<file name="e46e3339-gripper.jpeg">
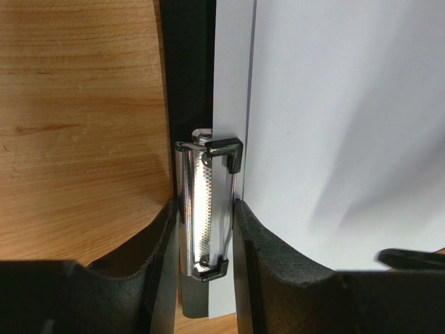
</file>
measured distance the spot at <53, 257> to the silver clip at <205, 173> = 8.4 cm
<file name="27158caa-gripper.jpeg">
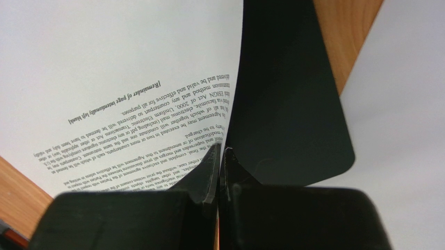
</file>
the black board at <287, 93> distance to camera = 12.9 cm
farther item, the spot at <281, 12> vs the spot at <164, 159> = the spot at <164, 159>
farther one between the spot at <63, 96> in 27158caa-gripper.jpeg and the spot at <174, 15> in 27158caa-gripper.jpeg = the spot at <63, 96> in 27158caa-gripper.jpeg
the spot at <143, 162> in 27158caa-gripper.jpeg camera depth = 16.6 cm
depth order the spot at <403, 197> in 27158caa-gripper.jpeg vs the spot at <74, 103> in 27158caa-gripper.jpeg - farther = the spot at <403, 197> in 27158caa-gripper.jpeg
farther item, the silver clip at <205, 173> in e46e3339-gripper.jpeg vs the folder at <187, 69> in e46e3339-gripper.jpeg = the silver clip
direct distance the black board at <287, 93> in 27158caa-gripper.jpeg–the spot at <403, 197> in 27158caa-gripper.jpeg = 13.4 cm
